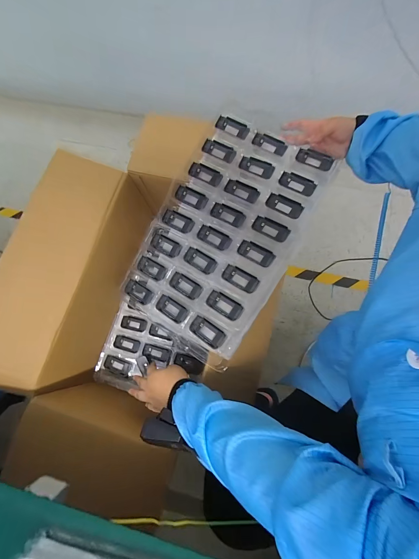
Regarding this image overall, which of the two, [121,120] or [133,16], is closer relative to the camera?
[133,16]

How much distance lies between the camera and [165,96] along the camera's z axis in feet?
4.156

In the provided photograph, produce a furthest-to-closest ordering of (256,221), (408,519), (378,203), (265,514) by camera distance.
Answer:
(378,203), (256,221), (265,514), (408,519)

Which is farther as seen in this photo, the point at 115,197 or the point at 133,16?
the point at 133,16

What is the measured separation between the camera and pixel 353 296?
39.30 inches

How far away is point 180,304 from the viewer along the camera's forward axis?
52.2 centimetres

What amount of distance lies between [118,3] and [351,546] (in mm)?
1275

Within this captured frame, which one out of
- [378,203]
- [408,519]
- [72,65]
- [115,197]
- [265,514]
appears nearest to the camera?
[408,519]

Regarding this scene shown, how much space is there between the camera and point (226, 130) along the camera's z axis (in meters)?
0.565

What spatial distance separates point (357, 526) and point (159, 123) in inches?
49.03

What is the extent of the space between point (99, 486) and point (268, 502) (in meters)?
0.492

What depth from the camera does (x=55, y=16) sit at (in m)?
0.897

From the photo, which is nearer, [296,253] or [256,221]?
[256,221]

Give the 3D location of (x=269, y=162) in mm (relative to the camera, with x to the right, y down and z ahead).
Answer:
(127, -248, 538)

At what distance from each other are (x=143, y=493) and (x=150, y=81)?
152.3 cm

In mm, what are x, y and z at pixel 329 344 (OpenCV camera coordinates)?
(216, 117, 456)

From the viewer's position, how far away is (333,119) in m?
0.503

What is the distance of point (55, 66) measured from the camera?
1154 millimetres

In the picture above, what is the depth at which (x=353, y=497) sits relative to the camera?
0.650ft

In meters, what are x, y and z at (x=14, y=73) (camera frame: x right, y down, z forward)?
(-0.951, -1.006, 1.236)

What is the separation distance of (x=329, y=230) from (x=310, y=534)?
1025 millimetres

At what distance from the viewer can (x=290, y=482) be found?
233 millimetres

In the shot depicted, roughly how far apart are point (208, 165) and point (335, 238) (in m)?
0.715
